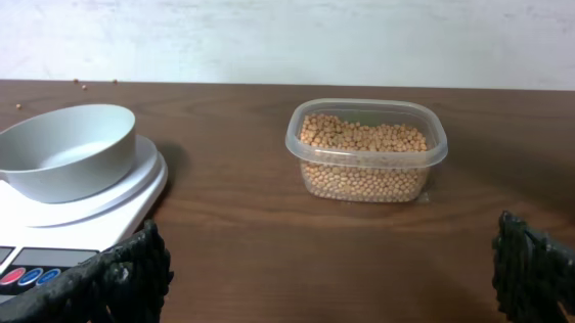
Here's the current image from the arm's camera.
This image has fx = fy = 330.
Operator: To get the scale near 122,205 to the beans near 364,139, which way does it have to go in the frame: down or up?
Robot: up
Operator: Relative to the scale near 122,205, is the beans near 364,139 on the left or the right in the image?
Robot: right
Operator: Keeping the beans near 364,139 where it is, which way must the empty bowl near 67,149 be moved to reach it, right or left?
Robot: right
Operator: Take the empty bowl near 67,149 as the reference point: in the frame, is the scale near 122,205 up or down from it?
Robot: down
